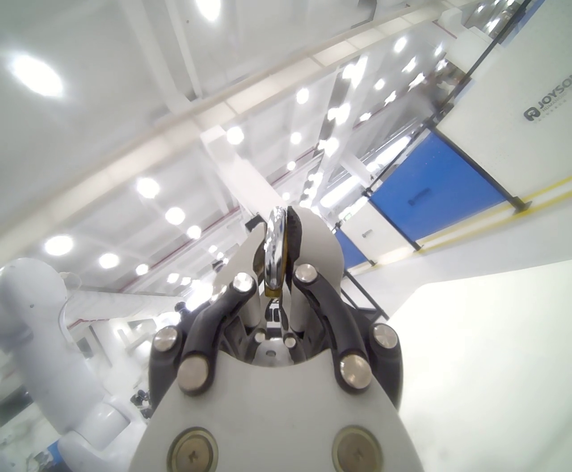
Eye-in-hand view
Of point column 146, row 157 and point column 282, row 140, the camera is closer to point column 146, row 157.
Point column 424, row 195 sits 2.5 m from the camera.
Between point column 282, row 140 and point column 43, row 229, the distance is 3.7 m.
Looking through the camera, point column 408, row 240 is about 3.0 m away.
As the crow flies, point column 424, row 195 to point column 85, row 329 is 6.7 m.
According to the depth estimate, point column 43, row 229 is 2.3 m from the camera.
